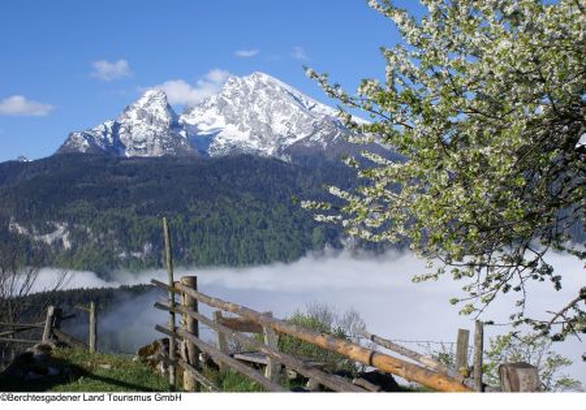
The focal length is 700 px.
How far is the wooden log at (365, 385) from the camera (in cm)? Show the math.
Opposite edges: (353, 379), (380, 391)
Real size ~ 40.1 cm
Apparent size = sqrt((380 - 353)**2 + (391 - 379)**2) = 30 px
Depth = focal length * real size / apparent size = 700 * 40.1 / 30 = 935.7 cm
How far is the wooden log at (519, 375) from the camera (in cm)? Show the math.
Opposite edges: (499, 376), (539, 377)
Real size ~ 33.9 cm
Apparent size = sqrt((539 - 499)**2 + (377 - 376)**2) = 40 px
Depth = focal length * real size / apparent size = 700 * 33.9 / 40 = 593.2 cm
